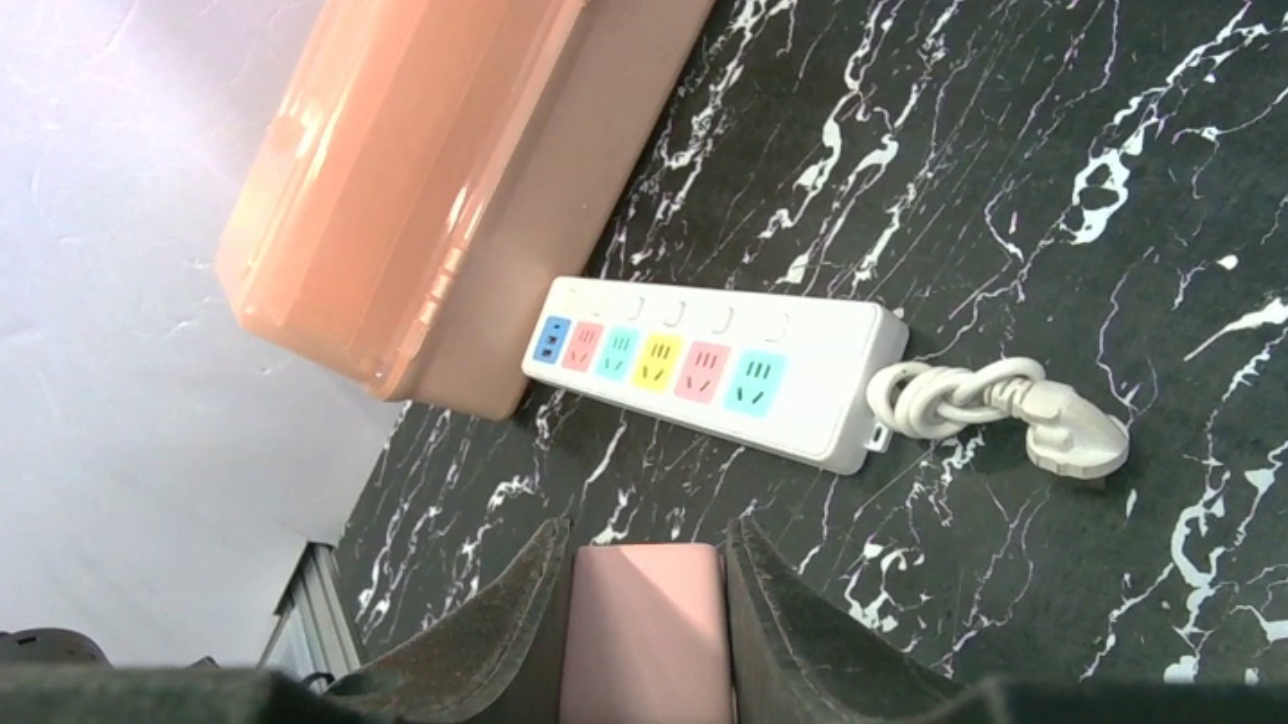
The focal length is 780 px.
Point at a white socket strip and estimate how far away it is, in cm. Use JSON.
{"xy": [749, 367], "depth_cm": 40.5}
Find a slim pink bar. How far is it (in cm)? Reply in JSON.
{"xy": [649, 714], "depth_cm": 11.7}
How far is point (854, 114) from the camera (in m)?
0.450
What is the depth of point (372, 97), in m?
0.484
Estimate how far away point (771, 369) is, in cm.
39.5
